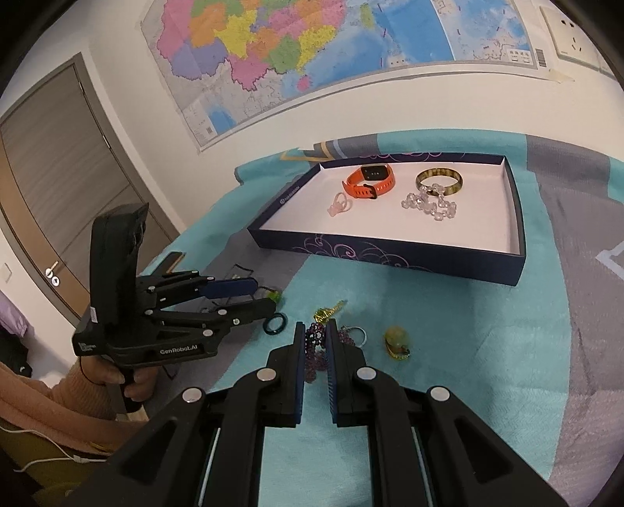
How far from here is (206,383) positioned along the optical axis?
7.16 inches

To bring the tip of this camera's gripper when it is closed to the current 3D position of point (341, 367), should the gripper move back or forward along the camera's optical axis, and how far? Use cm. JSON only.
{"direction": "back", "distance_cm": 4.4}

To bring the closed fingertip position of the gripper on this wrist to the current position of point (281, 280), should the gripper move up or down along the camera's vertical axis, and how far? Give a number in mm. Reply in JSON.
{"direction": "up", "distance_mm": 25}

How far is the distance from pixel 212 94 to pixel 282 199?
45.1 cm

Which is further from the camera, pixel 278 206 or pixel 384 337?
pixel 278 206

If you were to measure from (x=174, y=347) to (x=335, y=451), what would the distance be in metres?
0.119

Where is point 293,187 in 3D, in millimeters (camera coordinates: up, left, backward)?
(123, 31, -347)

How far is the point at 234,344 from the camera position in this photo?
206mm

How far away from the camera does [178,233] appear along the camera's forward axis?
1.349m

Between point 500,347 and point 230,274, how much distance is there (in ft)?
0.957

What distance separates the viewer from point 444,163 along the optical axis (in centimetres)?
26.0

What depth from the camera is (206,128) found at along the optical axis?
58.5cm

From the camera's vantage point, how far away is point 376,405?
0.062 meters

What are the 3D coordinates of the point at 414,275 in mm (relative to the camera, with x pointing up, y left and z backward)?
(-6, -82, -183)

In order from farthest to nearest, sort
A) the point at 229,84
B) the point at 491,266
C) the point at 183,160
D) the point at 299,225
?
the point at 183,160, the point at 229,84, the point at 299,225, the point at 491,266

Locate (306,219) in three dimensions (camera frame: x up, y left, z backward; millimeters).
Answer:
(66, 10, -313)

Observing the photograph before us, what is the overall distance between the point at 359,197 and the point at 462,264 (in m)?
0.179

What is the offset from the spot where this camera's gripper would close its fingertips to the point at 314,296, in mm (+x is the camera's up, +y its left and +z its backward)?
(12, 1, -83)

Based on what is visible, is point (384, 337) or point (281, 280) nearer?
point (384, 337)

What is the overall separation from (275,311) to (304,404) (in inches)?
3.38

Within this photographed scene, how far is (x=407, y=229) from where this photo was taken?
224 millimetres

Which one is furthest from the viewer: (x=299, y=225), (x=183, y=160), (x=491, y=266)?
(x=183, y=160)

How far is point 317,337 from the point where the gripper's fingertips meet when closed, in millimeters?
7

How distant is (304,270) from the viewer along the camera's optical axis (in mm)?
245

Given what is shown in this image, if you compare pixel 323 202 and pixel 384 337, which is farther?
pixel 323 202

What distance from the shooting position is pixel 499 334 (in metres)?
0.118

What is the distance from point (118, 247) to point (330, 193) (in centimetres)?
29.0
